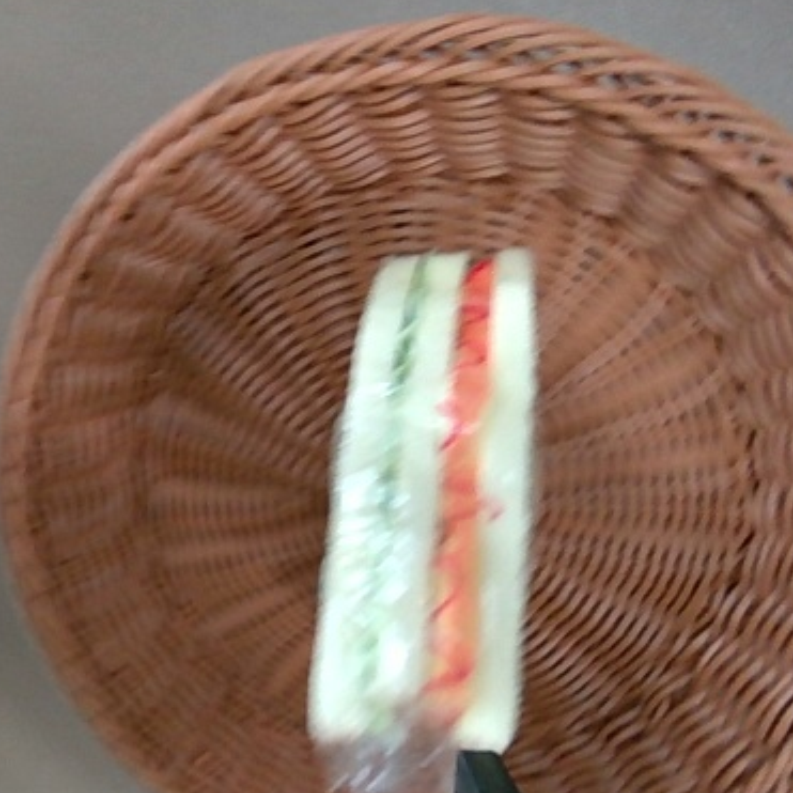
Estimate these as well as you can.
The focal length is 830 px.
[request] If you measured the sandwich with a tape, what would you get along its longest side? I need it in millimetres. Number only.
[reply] 154
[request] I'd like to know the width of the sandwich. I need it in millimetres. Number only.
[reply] 52
